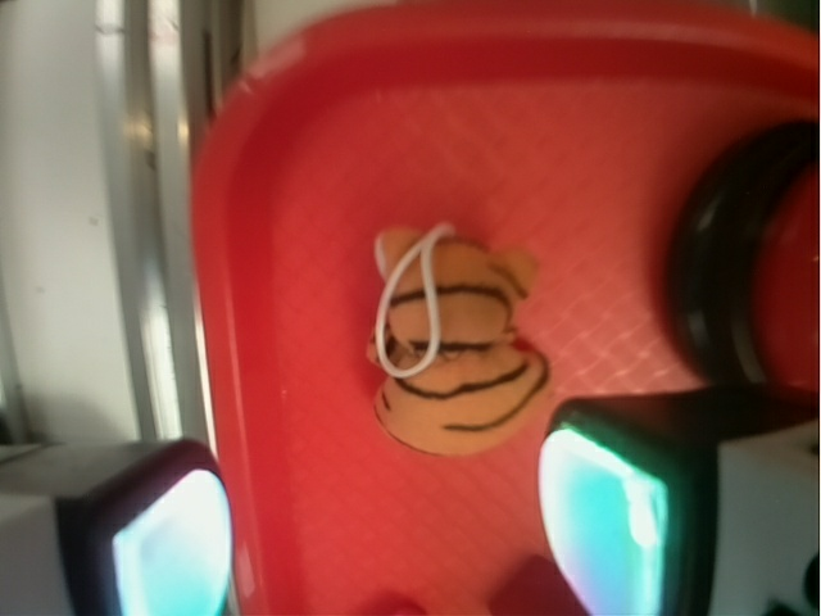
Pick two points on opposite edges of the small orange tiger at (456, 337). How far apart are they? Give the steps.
Actual size ≈ 5.2 cm
Opposite edges: (447, 225), (466, 454)
Size in pixels = √((466 − 447)² + (454 − 225)²) = 230 px
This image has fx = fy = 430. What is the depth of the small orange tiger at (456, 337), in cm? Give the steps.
Distance = focal length × actual size ÷ size in pixels = 430 × 5.2 ÷ 230 = 9.7 cm
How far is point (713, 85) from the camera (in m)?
0.106
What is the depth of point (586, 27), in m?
0.097
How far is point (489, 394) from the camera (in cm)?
9.3
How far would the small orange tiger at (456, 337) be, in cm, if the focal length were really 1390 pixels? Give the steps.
Distance = focal length × actual size ÷ size in pixels = 1390 × 5.2 ÷ 230 = 31.4 cm
